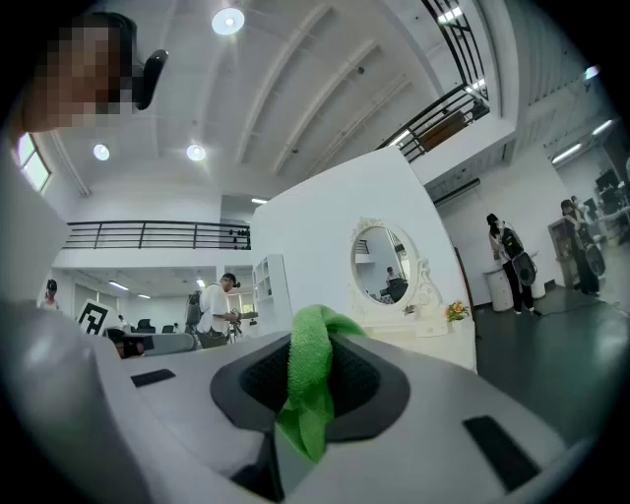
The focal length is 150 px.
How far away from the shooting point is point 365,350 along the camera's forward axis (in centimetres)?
7.3

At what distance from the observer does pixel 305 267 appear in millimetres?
1768

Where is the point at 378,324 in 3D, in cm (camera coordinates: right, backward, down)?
(42.6, -91.8, 46.7)

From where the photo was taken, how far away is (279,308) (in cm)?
203.1

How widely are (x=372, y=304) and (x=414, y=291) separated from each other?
0.33 meters

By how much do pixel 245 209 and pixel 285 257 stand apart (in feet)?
12.82

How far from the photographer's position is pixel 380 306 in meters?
0.97

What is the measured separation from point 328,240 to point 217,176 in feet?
18.41

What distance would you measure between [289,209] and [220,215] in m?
3.56

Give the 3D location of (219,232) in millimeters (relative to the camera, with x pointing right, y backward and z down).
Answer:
(-2957, -4059, -703)

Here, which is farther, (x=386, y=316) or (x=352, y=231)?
(x=352, y=231)

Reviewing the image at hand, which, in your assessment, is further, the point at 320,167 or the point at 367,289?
the point at 320,167

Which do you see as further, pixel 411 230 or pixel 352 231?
pixel 352 231

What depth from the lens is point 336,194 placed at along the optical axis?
1387 millimetres

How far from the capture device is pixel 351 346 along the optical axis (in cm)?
7.8

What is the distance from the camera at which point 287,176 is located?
6066 millimetres

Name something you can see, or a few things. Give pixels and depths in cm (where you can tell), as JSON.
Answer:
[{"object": "cloth", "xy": [307, 389], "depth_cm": 7.2}, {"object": "oval mirror", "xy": [383, 263]}]

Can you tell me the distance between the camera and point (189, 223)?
11.723 feet
